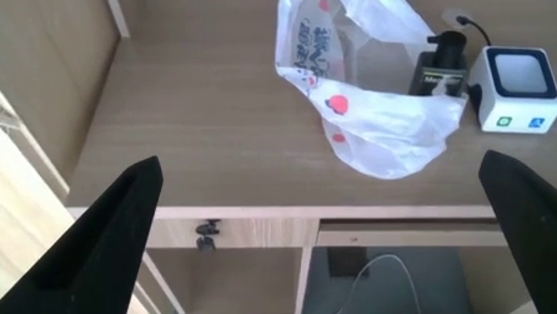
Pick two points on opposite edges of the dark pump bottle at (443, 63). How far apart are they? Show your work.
Real size ~ 5.9 cm
Edge pixels: (417, 63), (465, 63)
Apparent size = 465 - 417 = 48 px
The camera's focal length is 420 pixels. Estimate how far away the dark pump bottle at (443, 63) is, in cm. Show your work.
Depth = focal length * real size / apparent size = 420 * 5.9 / 48 = 51.6 cm
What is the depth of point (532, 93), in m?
0.56
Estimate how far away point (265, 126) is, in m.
0.59
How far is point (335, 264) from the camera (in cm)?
124.1
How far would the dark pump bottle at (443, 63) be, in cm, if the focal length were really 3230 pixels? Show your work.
Depth = focal length * real size / apparent size = 3230 * 5.9 / 48 = 397.0 cm
